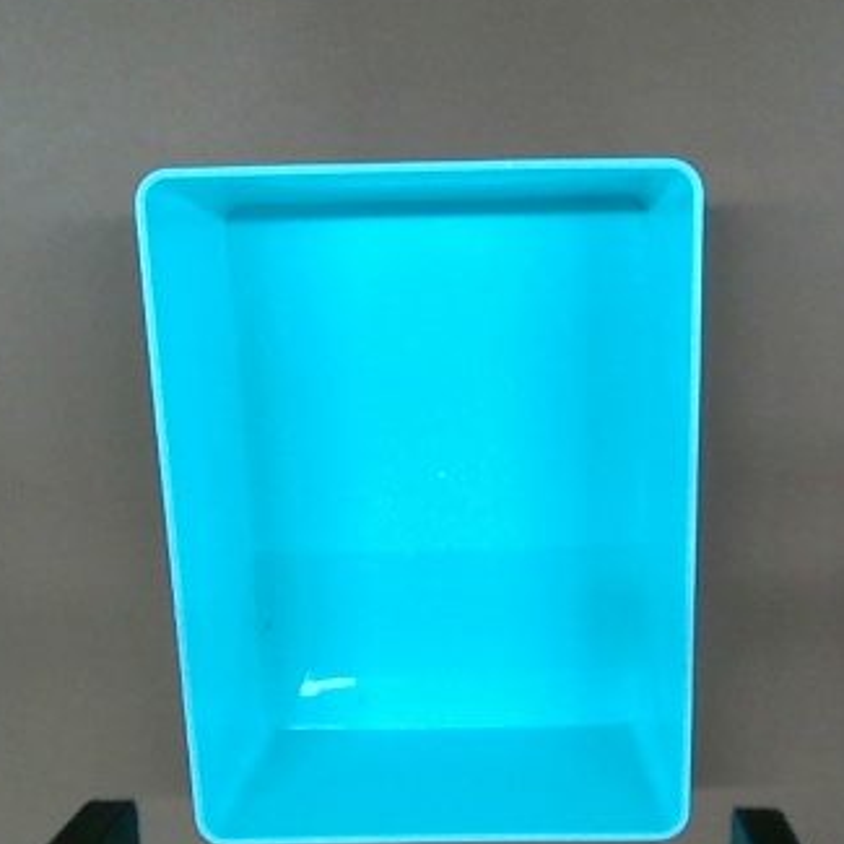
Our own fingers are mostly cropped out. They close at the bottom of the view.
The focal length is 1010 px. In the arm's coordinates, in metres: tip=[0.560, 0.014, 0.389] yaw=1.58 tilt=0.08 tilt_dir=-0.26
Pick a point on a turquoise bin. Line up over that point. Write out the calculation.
Turquoise bin: pixel (427, 370)
Going straight down, the gripper lands at: (497, 440)
Gap right in the picture ≈ -0.036 m
Gap up in the picture ≈ 0.038 m
Picture right, in the arm's axes = (cos(yaw), sin(yaw)) = (cos(1.58), sin(1.58)) = (-0.009, 1.000)
Picture up, in the arm's axes = (-sin(yaw), cos(yaw)) = (-1.000, -0.009)
Move = gap right * picture right + gap up * picture up = -0.036 * (-0.009, 1.000) + 0.038 * (-1.000, -0.009) = (-0.038, -0.036) m
Goal = tip + move = (0.560, 0.014) + (-0.038, -0.036) = (0.522, -0.022) m
Length of the move = sqrt((-0.038)^2 + (-0.036)^2) = 0.052 m
Lined up before the move (within 0.02 m)? 0.052 >= 0.02, so no
